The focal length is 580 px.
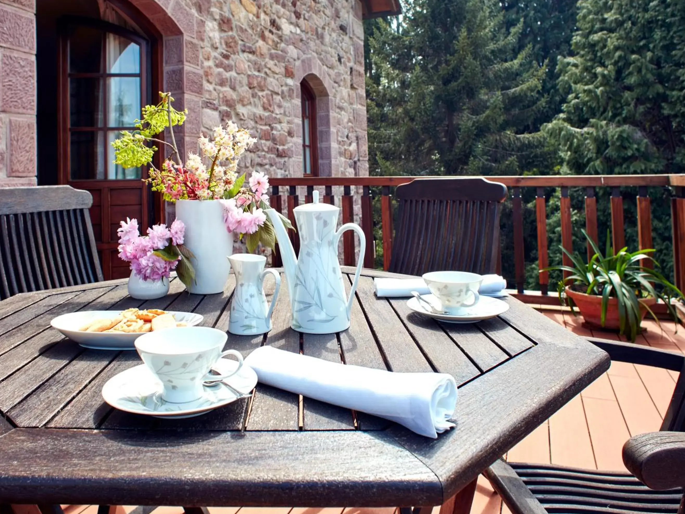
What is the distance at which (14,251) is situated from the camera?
1.62 meters

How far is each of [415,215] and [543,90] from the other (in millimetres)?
16617

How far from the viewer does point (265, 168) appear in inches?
199

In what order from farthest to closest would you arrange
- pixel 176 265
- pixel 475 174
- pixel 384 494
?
pixel 475 174
pixel 176 265
pixel 384 494

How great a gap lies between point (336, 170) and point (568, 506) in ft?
19.1

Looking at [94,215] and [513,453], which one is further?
[94,215]

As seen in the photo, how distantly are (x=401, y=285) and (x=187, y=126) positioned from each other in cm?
288

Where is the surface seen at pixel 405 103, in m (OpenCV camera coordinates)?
(1.85, -4.53, 17.11)

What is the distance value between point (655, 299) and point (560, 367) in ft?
9.12

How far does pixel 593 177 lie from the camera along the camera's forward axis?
3.42 metres

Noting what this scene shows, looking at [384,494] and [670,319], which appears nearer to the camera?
[384,494]

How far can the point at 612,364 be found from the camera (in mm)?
2722

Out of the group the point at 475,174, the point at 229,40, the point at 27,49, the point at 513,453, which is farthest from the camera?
the point at 475,174

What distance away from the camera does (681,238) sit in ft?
11.4

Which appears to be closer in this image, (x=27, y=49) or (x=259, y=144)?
(x=27, y=49)

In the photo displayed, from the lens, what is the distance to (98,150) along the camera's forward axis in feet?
12.9

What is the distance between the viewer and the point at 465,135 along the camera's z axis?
1585 cm

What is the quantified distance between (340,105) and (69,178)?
12.0 ft

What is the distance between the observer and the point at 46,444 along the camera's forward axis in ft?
2.18

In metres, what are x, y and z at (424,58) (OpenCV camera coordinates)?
(2.42, -5.86, 17.07)

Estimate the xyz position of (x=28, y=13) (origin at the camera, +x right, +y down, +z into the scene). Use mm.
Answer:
(-1481, -1148, 2711)

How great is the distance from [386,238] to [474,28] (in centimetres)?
1413

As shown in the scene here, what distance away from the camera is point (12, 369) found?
911 mm
